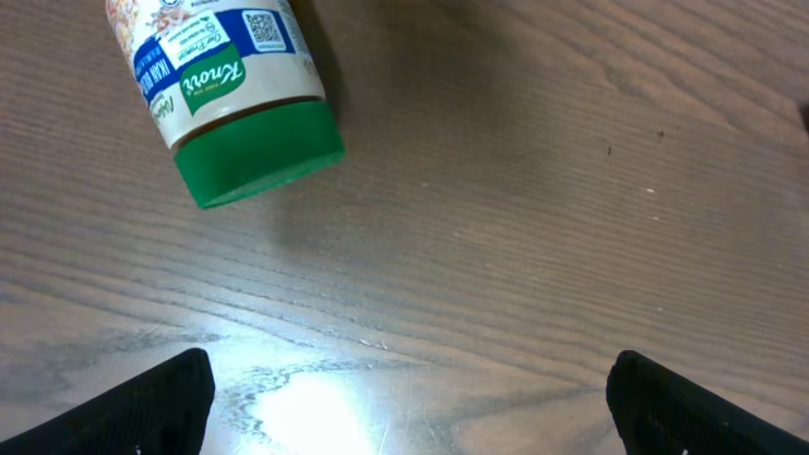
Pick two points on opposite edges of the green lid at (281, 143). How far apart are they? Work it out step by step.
Actual span ≈ 6.2 cm
Opposite edges: (183, 177), (335, 126)
Span in pixels = √((335 − 183)² + (177 − 126)²) = 160 px
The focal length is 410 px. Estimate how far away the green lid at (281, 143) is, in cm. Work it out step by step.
Distance from the camera = focal length × actual span / span in pixels = 410 × 6.2 / 160 = 15.9 cm
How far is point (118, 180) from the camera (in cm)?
19.5
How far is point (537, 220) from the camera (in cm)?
24.2
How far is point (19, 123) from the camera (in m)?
0.185
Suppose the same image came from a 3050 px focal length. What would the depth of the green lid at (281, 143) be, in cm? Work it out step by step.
Distance from the camera = focal length × actual span / span in pixels = 3050 × 6.2 / 160 = 118.2 cm
